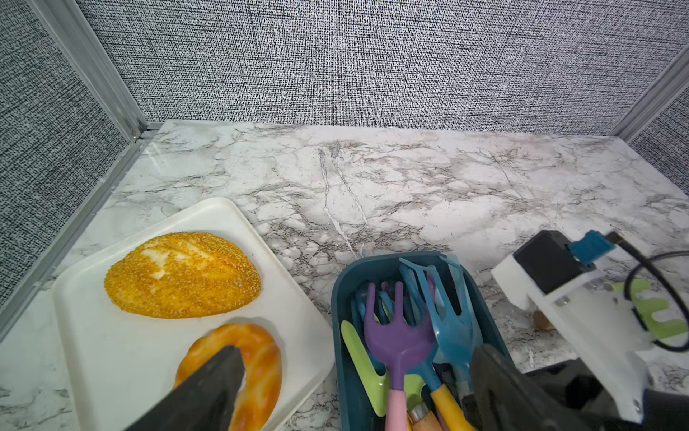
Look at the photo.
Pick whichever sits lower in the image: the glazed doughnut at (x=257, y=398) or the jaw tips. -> the glazed doughnut at (x=257, y=398)
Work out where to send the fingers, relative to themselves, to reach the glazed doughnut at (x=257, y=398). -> left: 3 inches, then down: 6 inches, then forward: 3 inches
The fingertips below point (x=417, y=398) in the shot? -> no
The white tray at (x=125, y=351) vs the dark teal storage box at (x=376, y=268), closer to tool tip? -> the dark teal storage box
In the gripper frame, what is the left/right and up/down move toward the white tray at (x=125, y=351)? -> left: 10 inches, then down: 6 inches
